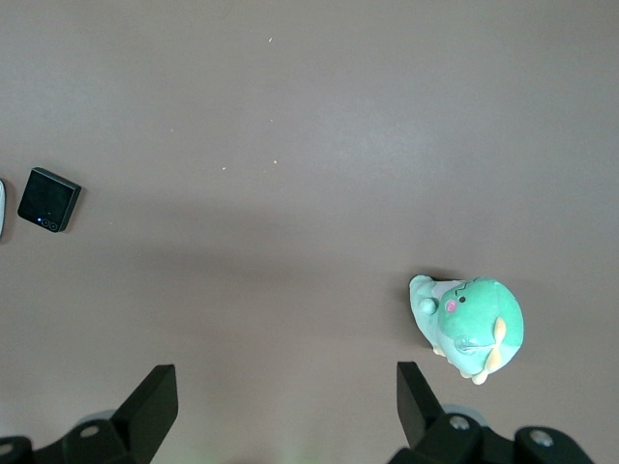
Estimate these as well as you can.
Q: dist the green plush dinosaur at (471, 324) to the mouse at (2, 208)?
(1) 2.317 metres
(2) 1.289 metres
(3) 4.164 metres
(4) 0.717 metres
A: 4
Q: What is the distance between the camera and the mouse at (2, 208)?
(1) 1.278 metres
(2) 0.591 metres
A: 2
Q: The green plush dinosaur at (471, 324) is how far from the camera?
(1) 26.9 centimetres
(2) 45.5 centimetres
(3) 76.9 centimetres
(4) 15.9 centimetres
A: 2
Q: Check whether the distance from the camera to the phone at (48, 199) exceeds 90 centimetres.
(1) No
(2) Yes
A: 1
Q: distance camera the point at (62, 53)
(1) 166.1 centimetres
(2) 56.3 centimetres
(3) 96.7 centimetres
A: 2
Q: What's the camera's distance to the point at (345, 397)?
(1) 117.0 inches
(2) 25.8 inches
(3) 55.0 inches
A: 2
